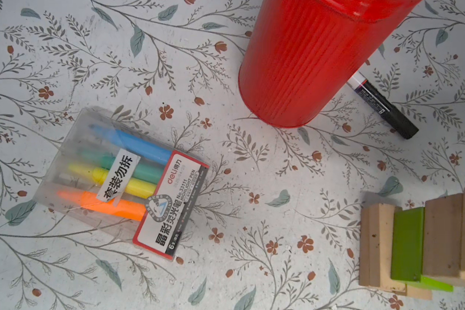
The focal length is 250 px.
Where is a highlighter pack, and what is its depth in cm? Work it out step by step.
Position in the image: (120, 181)
Opposite edges: (59, 151), (192, 210)
Size in pixels = √((192 − 59)² + (210 − 151)²) = 145 px
True size ≈ 13.5 cm
Distance from the camera = focal length × true size / size in pixels = 250 × 13.5 / 145 = 23.3 cm
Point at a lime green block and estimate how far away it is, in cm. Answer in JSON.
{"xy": [408, 233], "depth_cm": 22.1}
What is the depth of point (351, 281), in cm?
25.2
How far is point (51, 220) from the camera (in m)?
0.238
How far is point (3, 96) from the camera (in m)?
0.260
